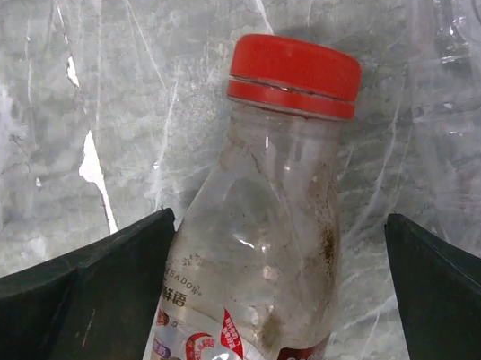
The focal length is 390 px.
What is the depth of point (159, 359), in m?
0.129
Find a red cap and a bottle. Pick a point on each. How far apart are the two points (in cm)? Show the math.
Red cap: pixel (292, 74), depth ≈ 10.7 cm
Bottle: pixel (248, 303), depth ≈ 11.9 cm
Difference across the image ≈ 6.9 cm
Depth difference = 11.9 − 10.7 = 1.2 cm
Straight-line distance = √(difference across the image² + depth difference²) = √(6.9² + 1.2²) = 7.0 cm
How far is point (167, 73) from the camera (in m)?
0.146
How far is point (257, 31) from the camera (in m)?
0.139
